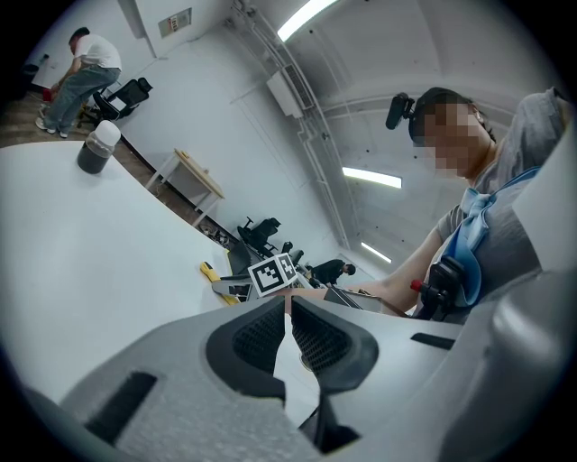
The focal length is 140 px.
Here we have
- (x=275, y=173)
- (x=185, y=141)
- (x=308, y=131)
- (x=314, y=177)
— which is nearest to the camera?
(x=185, y=141)

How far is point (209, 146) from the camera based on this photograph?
220.1 cm

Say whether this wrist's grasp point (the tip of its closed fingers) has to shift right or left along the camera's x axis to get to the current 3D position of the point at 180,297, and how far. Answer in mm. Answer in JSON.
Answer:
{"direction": "left", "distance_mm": 210}

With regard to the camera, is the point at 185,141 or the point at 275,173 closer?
the point at 185,141

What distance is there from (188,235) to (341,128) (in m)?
3.54

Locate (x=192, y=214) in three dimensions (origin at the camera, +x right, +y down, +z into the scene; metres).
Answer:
(-1.819, -0.278, 2.292)

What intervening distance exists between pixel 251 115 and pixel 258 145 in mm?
655

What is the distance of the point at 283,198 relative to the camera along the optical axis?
358.3 centimetres

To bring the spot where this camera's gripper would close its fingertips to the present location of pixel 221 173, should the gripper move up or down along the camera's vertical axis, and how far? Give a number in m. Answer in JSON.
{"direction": "up", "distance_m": 1.201}

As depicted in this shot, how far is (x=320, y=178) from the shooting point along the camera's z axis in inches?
133.80

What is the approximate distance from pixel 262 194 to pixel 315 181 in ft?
5.60

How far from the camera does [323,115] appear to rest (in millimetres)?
1960

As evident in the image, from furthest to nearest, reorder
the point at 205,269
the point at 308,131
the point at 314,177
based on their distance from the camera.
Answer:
the point at 314,177
the point at 308,131
the point at 205,269

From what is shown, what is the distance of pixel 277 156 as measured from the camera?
298.9 cm

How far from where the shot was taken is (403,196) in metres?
2.62

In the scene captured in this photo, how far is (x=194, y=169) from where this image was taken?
1538 millimetres

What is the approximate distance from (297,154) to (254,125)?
1262 mm

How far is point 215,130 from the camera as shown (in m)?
2.12

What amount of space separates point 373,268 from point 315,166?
4.31 m

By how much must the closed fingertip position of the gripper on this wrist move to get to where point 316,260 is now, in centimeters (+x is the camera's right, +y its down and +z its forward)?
(124.7, 129.7, 554.8)

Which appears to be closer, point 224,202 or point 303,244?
point 224,202

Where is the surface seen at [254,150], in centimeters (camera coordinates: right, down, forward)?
(-71.4, -171.2, 268.0)

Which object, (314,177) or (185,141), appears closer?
(185,141)

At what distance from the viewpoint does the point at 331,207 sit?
4.19m

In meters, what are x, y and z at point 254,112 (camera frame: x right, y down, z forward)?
(-0.682, -2.425, 2.277)

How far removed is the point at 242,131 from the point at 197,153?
1.01 meters

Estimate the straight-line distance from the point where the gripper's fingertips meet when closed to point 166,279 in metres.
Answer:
0.26
